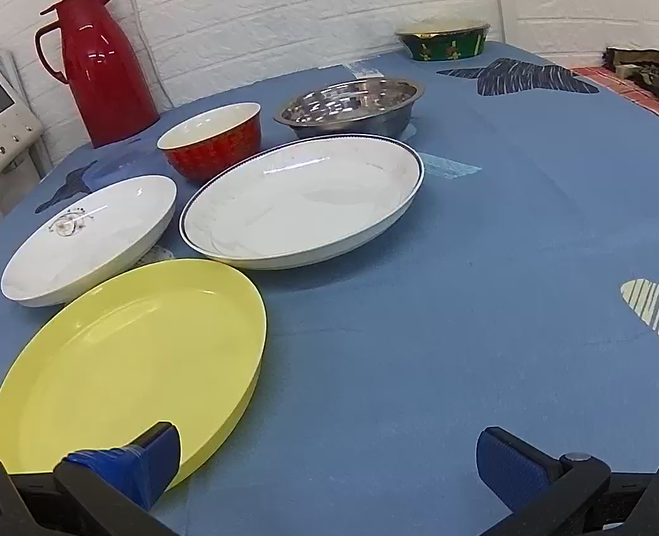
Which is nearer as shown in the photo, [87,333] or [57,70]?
[87,333]

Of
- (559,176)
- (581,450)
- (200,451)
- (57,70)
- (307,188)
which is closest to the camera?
(581,450)

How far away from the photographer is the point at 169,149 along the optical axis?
413 mm

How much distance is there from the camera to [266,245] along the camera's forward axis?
32.3cm

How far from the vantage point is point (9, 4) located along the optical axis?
68.1 centimetres

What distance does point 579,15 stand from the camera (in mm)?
778

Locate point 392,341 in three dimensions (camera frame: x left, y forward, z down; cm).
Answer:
(-3.1, 23.2, 3.6)

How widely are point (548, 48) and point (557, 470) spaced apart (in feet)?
3.199

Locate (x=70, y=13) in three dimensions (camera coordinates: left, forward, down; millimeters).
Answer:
(447, 648, -454)

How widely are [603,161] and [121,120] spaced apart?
2.434 feet

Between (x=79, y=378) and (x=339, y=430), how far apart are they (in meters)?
0.170

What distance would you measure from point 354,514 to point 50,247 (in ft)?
1.267

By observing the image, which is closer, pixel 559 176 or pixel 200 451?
pixel 200 451

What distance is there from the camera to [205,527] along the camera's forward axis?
0.551 feet

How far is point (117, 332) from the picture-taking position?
288mm

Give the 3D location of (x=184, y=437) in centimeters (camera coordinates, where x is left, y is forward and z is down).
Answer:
(6.9, 20.6, 7.8)

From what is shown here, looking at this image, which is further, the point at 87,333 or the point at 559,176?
the point at 559,176

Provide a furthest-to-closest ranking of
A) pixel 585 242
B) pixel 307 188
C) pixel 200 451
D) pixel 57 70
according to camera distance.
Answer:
pixel 57 70, pixel 307 188, pixel 585 242, pixel 200 451

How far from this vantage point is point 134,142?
2.330 ft

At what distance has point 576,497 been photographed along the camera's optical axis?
0.223 ft

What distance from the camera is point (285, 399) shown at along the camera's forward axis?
0.217 meters

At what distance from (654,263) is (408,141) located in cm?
26.0
